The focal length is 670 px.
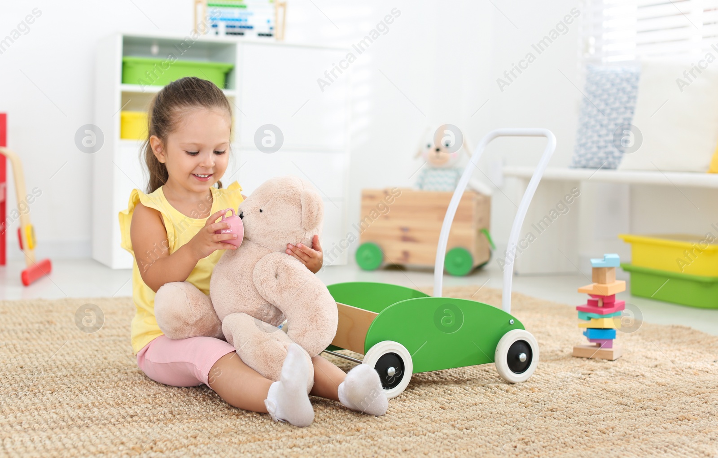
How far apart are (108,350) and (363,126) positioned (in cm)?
186

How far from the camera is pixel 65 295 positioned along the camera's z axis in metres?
1.84

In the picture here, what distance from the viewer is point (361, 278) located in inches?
89.3

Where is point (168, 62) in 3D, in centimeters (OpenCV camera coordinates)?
(-65, -57, 229)

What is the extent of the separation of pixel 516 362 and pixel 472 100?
79.6 inches

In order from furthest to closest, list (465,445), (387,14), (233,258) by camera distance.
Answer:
1. (387,14)
2. (233,258)
3. (465,445)

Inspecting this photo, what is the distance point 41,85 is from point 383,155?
54.5 inches

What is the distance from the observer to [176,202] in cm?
108

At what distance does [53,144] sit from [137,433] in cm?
196

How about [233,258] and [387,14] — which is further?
[387,14]

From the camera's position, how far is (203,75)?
236cm

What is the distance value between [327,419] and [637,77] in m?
1.78

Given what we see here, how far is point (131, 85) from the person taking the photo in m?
2.27

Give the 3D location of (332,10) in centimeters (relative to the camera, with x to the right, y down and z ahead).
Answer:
(-11, -93, 285)

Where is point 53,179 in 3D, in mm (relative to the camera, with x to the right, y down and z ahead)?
(-1143, -186, 2525)

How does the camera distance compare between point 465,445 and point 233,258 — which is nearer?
point 465,445

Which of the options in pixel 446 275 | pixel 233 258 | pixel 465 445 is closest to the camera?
pixel 465 445

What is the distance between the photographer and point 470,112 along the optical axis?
2971mm

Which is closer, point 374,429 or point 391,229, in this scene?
point 374,429

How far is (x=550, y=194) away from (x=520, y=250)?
0.23 m

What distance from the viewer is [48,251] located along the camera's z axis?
2.54m

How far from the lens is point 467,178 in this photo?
125cm

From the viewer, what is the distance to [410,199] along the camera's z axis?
7.88 feet
